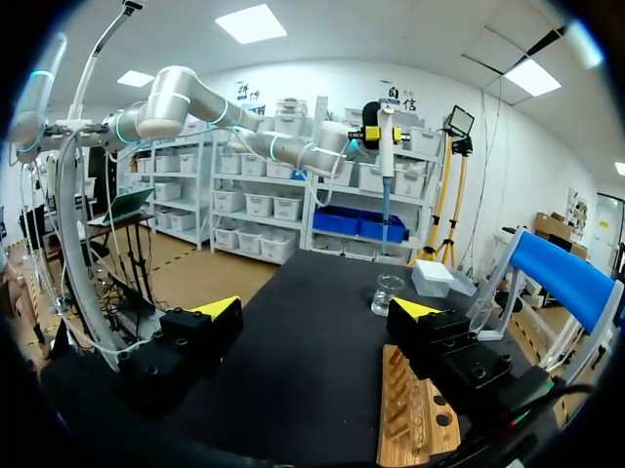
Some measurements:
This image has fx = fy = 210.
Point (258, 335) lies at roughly 0.34 metres from the camera.
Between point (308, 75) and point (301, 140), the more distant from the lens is point (308, 75).
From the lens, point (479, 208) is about 1.94 metres away.
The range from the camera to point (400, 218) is 2.27 metres.
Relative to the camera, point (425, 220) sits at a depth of 2.12 metres.
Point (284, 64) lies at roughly 2.09 metres from the camera.
